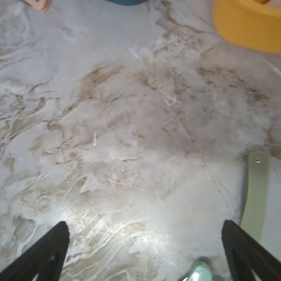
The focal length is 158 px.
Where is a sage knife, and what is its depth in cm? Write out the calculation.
Pixel: (256, 189)
Opposite edges: (245, 194), (267, 196)
Apparent size = sqrt((267 - 245)^2 + (196 - 194)^2) = 22 px
Actual size ≈ 2.3 cm
Depth = focal length * actual size / apparent size = 158 * 2.3 / 22 = 16.5 cm
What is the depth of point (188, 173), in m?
0.189
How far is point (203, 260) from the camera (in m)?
0.184
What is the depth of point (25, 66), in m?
0.220
